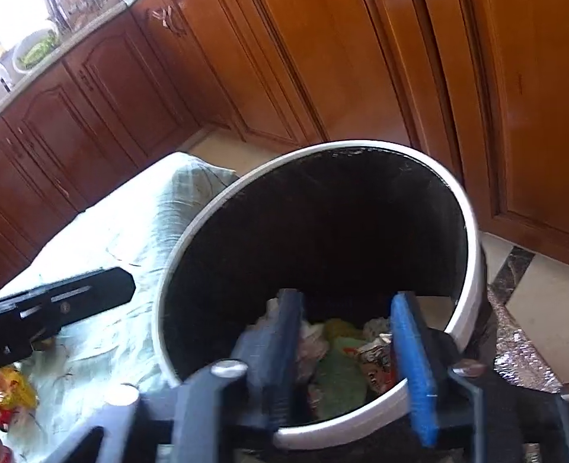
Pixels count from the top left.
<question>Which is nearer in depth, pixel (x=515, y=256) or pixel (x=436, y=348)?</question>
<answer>pixel (x=436, y=348)</answer>
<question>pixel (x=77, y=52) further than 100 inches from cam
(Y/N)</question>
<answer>N</answer>
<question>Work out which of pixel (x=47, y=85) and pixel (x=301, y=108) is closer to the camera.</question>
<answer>pixel (x=301, y=108)</answer>
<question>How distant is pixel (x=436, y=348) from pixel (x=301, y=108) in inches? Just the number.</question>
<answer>32.8</answer>
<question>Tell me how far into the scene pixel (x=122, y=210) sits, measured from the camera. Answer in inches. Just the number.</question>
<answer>16.9</answer>
